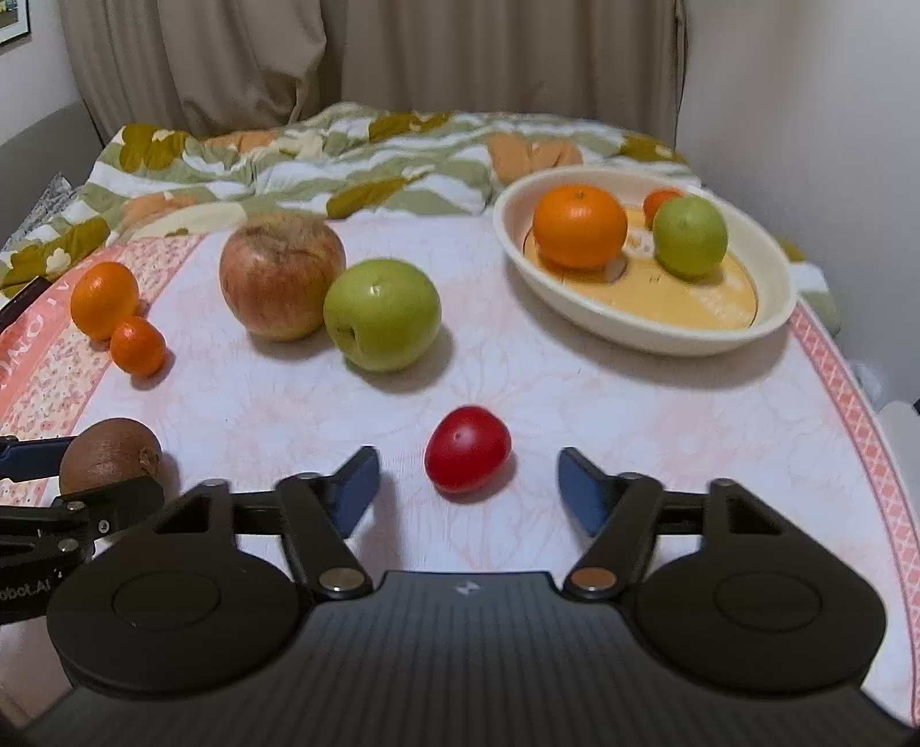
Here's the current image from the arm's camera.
Which is wider in real life, the red cherry tomato at 471,445 or the large orange at 579,221?
large orange
Where the small orange at 138,346 is the reference, is the green apple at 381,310 right or left of it in the photo?
right
Work out the camera-relative left/right, up/down and forward/back move that takes the small orange at 138,346 to the spot where the large orange at 579,221 is. Answer in inches. Use signs: + is left and up and forward.
(-9.8, 2.8, 1.4)
